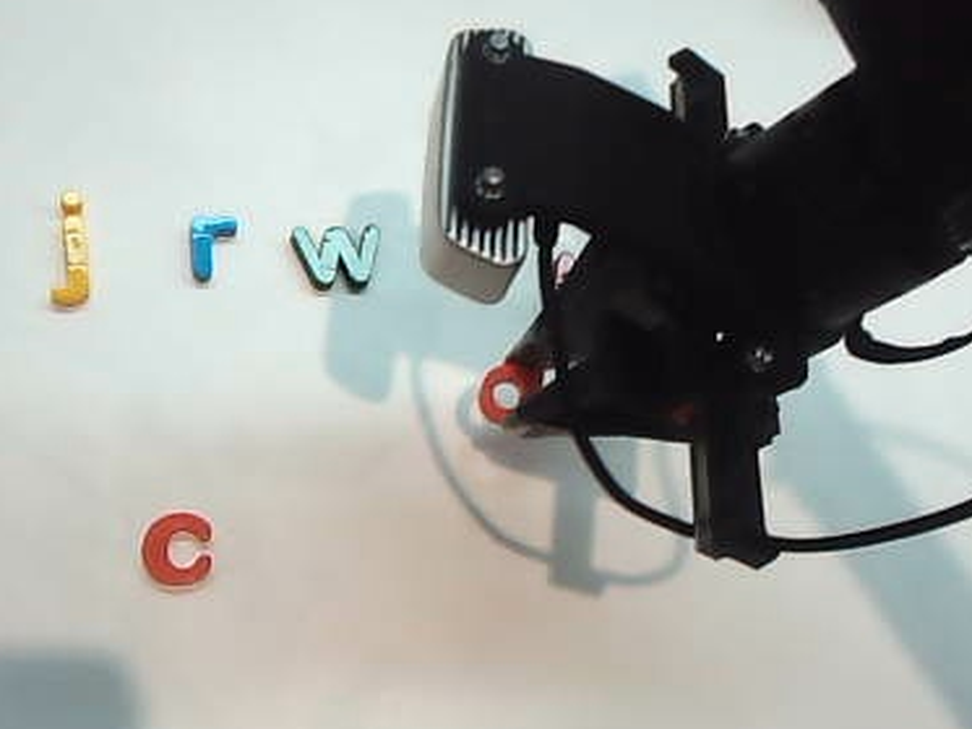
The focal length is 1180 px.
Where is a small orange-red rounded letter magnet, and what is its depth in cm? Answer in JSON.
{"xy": [162, 568], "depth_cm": 39.5}
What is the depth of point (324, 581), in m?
0.408
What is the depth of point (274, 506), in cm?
41.2
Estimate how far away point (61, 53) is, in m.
0.445
